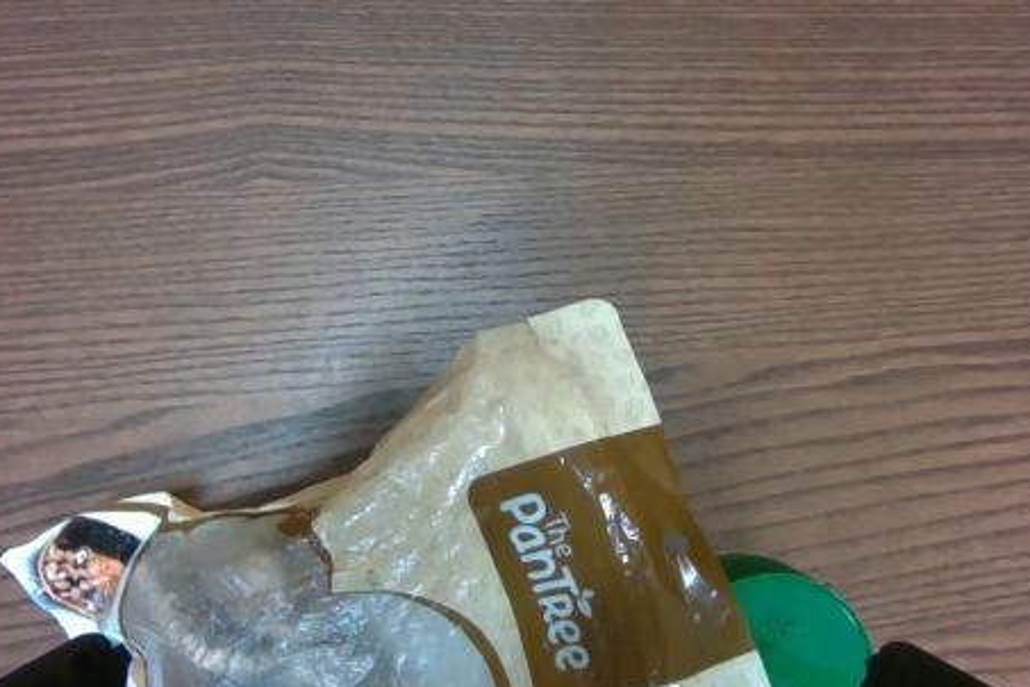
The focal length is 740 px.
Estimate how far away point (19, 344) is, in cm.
26.0
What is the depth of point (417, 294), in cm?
27.7
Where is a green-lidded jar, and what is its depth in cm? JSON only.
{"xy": [808, 633], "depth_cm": 21.0}
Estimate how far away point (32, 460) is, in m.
0.261
